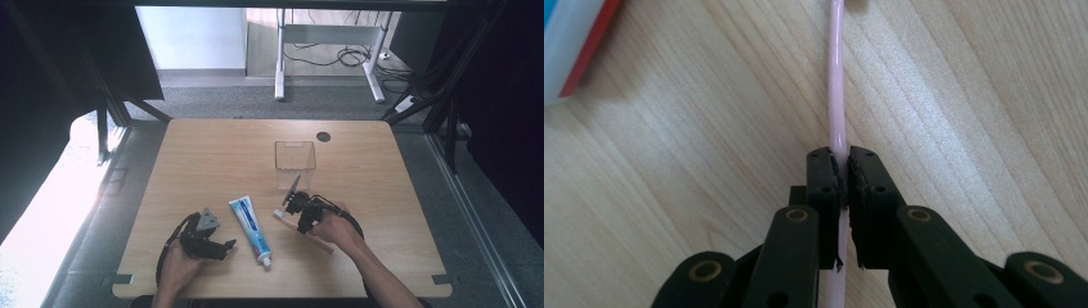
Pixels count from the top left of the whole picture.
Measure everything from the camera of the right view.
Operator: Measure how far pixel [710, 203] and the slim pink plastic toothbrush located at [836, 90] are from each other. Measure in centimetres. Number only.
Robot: 7.3
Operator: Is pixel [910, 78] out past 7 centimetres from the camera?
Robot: Yes
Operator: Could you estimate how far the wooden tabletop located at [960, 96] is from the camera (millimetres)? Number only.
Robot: 111
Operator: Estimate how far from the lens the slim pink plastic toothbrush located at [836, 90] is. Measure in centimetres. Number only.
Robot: 11.1
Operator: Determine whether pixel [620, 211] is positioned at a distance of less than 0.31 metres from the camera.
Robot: Yes
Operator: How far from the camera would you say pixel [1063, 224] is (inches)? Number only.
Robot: 4.7
